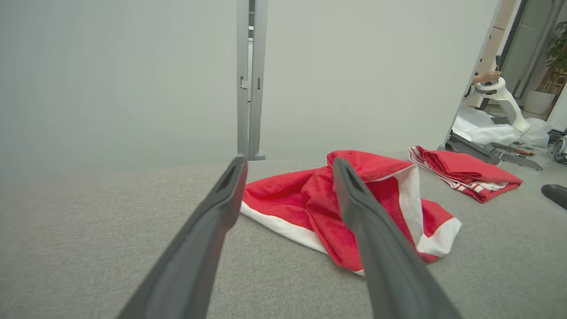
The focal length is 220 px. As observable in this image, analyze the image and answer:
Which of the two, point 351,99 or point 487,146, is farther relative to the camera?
point 487,146

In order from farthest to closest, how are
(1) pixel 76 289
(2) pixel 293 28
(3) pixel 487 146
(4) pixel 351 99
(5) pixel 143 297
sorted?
(3) pixel 487 146
(4) pixel 351 99
(2) pixel 293 28
(1) pixel 76 289
(5) pixel 143 297

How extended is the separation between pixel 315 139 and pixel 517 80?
3893mm

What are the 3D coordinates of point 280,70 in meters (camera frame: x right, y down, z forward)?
(-0.006, -0.258, 0.683)

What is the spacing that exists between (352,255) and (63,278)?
294mm

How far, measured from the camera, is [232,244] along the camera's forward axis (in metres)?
0.253

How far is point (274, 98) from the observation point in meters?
0.717

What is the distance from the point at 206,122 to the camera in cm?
68.5

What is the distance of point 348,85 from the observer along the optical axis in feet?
2.551

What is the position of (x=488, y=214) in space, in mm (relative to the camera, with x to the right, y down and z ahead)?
(356, 108, 356)

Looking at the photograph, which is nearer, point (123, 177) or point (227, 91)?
point (123, 177)

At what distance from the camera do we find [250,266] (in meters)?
0.230

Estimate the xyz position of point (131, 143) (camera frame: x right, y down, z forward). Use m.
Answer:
(-0.456, -0.025, 0.641)

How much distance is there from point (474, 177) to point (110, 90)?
0.879m

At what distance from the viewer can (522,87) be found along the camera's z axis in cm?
290.5

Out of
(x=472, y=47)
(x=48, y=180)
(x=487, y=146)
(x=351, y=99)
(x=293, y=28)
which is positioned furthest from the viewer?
(x=487, y=146)

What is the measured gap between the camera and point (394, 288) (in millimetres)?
55

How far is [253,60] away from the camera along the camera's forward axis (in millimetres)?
647

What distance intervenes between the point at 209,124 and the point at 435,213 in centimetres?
62.2

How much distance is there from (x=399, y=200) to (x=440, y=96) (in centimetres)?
94.2

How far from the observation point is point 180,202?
0.312m

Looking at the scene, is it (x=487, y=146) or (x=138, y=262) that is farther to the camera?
(x=487, y=146)

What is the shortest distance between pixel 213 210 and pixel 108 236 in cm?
26.5
